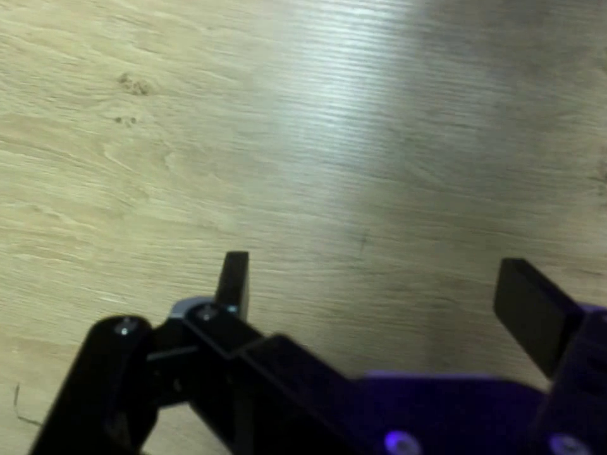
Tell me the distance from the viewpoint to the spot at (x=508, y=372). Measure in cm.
31.9
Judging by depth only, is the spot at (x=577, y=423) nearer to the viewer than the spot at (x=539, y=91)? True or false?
True.
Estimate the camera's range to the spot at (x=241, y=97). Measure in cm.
33.0
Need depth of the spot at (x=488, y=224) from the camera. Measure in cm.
31.9
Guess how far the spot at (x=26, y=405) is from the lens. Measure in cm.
34.8
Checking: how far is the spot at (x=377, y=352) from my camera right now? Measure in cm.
32.5
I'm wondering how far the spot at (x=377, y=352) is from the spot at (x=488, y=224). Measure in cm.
11.5
